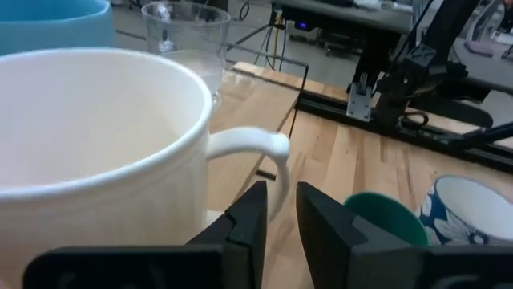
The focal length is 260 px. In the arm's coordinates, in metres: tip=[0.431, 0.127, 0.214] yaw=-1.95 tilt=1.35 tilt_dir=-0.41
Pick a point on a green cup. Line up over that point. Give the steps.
Green cup: pixel (371, 205)
Spot straight below the gripper: below the picture
Gap right in the picture ≈ 0.123 m
Gap up in the picture ≈ 0.113 m
Picture right, in the arm's axes = (cos(yaw), sin(yaw)) = (cos(-1.95), sin(-1.95)) = (-0.370, -0.929)
Picture up, in the arm's axes = (-sin(yaw), cos(yaw)) = (0.929, -0.370)
Move = gap right × picture right + gap up × picture up = 0.123 × (-0.370, -0.929) + 0.113 × (0.929, -0.370) = (0.059, -0.156) m
Target = tip + move = (0.431, 0.127) + (0.059, -0.156) = (0.490, -0.029) m
Distance to move = √(0.059² + (-0.156)²) = 0.167 m
Already lined up (within 0.02 m)? 0.167 ≥ 0.02, so no
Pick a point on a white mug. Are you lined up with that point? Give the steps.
White mug: pixel (109, 145)
Spot straight below the gripper: below the picture
Gap right in the picture ≈ -0.090 m
Gap up in the picture ≈ 0.033 m
Picture right, in the arm's axes = (cos(yaw), sin(yaw)) = (cos(-1.95), sin(-1.95)) = (-0.370, -0.929)
Picture up, in the arm's axes = (-sin(yaw), cos(yaw)) = (0.929, -0.370)
Move = gap right × picture right + gap up × picture up = -0.090 × (-0.370, -0.929) + 0.033 × (0.929, -0.370) = (0.064, 0.071) m
Target = tip + move = (0.431, 0.127) + (0.064, 0.071) = (0.495, 0.198) m
Distance to move = √(0.064² + 0.071²) = 0.096 m
Lined up (within 0.02 m)? 0.096 ≥ 0.02, so no
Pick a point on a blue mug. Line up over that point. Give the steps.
Blue mug: pixel (463, 212)
Spot straight below the gripper: below the picture
Gap right in the picture ≈ 0.224 m
Gap up in the picture ≈ 0.111 m
Picture right, in the arm's axes = (cos(yaw), sin(yaw)) = (cos(-1.95), sin(-1.95)) = (-0.370, -0.929)
Picture up, in the arm's axes = (-sin(yaw), cos(yaw)) = (0.929, -0.370)
Move = gap right × picture right + gap up × picture up = 0.224 × (-0.370, -0.929) + 0.111 × (0.929, -0.370) = (0.020, -0.249) m
Target = tip + move = (0.431, 0.127) + (0.020, -0.249) = (0.451, -0.122) m
Distance to move = √(0.020² + (-0.249)²) = 0.250 m
Already lined up (within 0.02 m)? 0.250 ≥ 0.02, so no
